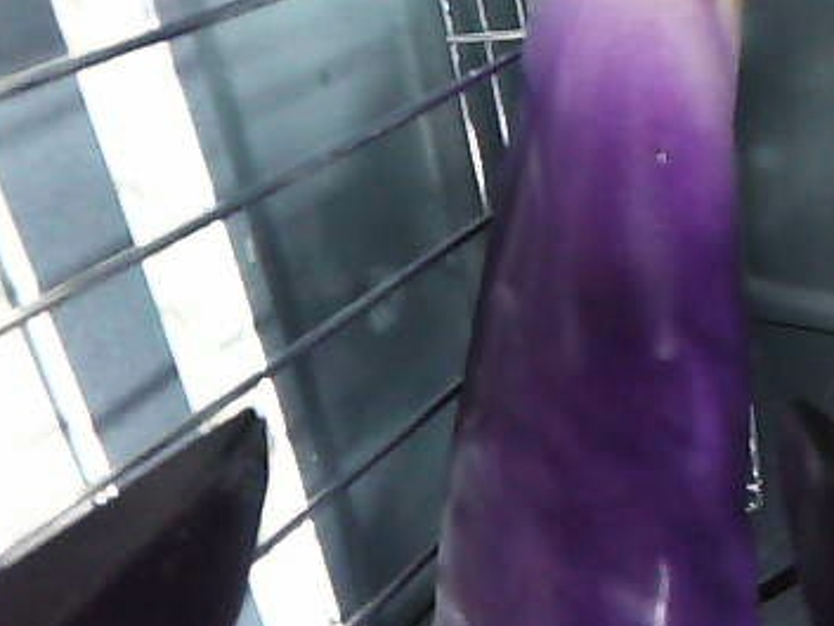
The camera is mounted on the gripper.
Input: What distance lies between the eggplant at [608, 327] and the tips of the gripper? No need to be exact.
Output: About 2 centimeters from the eggplant at [608, 327].
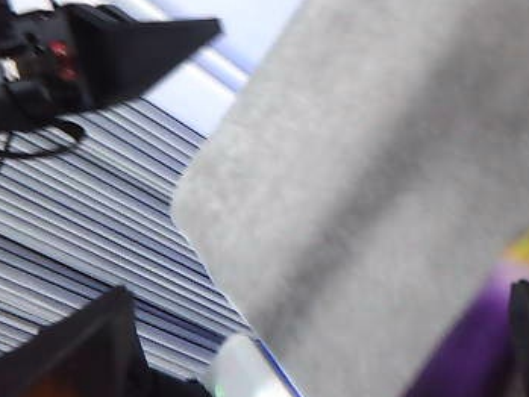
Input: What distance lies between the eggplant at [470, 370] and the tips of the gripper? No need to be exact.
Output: About 29 centimeters from the eggplant at [470, 370].
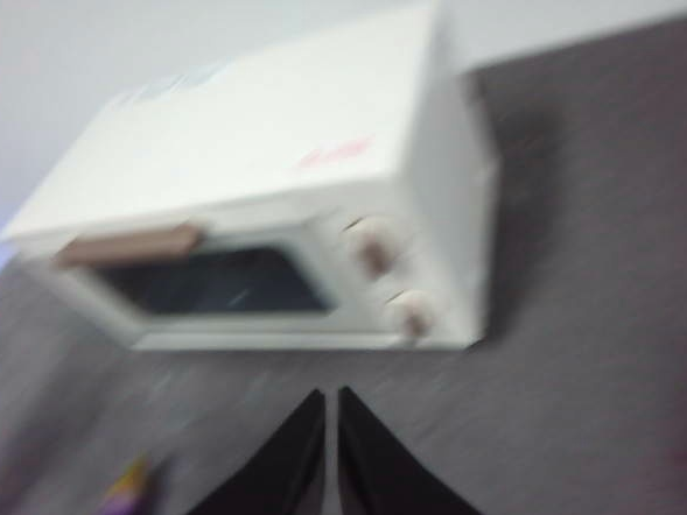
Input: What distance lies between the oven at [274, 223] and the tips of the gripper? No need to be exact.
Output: About 22 centimeters from the oven at [274, 223].
